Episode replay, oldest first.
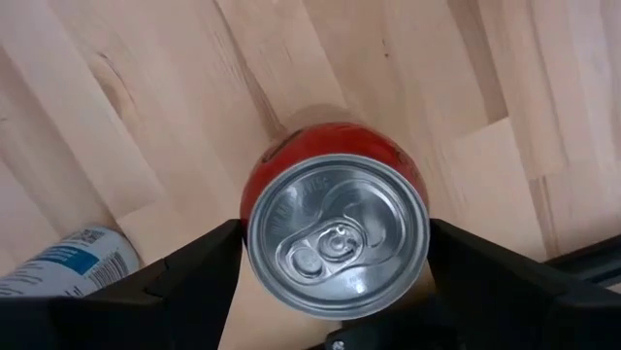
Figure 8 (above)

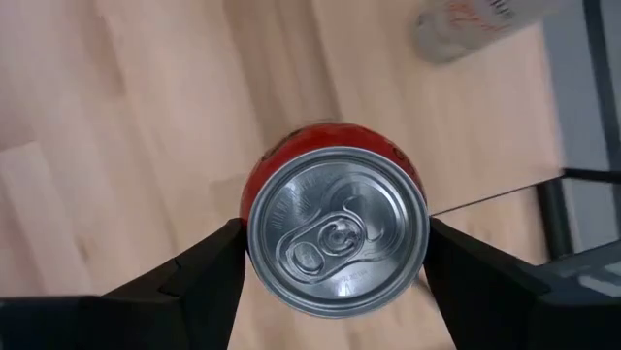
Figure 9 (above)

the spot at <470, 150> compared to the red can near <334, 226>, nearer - the red can near <334, 226>
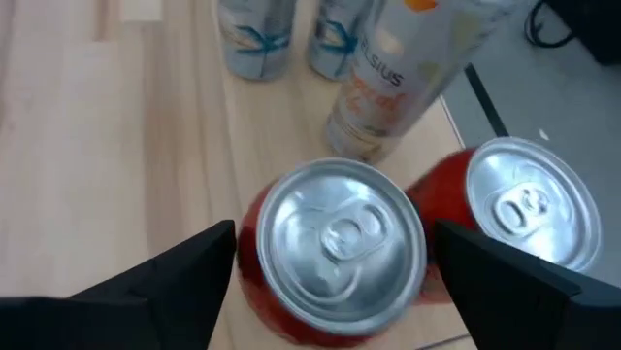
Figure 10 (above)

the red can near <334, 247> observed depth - 9.3 centimeters
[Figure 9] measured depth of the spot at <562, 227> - 34.8 centimeters
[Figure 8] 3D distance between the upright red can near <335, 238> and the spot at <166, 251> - 18.0 centimeters
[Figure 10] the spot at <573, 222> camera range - 12.0 centimeters
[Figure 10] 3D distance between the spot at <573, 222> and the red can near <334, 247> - 9.9 centimeters
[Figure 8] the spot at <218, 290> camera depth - 8.2 centimeters
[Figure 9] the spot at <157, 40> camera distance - 29.5 centimeters
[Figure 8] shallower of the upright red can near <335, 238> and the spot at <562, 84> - the upright red can near <335, 238>
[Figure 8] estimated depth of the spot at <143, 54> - 19.2 centimeters
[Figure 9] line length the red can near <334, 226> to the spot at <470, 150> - 24.8 centimeters
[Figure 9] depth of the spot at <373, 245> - 9.7 centimeters
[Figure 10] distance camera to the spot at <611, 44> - 163.8 centimeters
